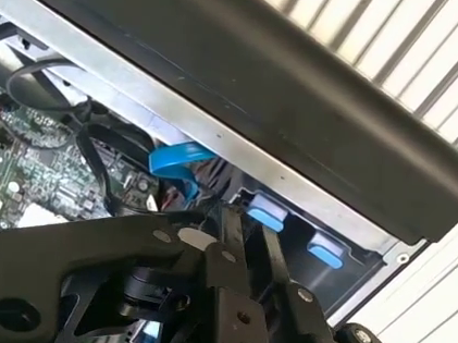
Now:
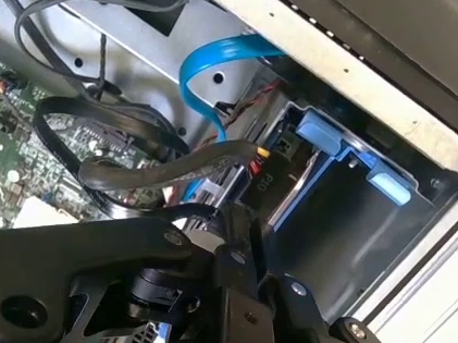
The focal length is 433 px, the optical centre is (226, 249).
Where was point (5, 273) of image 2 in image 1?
on the gripper
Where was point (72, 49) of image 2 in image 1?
hidden
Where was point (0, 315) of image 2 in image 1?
on the gripper
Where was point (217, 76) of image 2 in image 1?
hidden
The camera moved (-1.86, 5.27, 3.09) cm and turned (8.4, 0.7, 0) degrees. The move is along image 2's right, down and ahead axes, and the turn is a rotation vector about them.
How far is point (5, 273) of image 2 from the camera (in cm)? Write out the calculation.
Match in image 1: it moves with the camera, so can't triangulate
Depth by eye ≈ 7.6 cm
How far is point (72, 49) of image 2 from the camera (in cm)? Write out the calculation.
Match in image 1: hidden, so can't triangulate
Depth by eye ≈ 28.8 cm
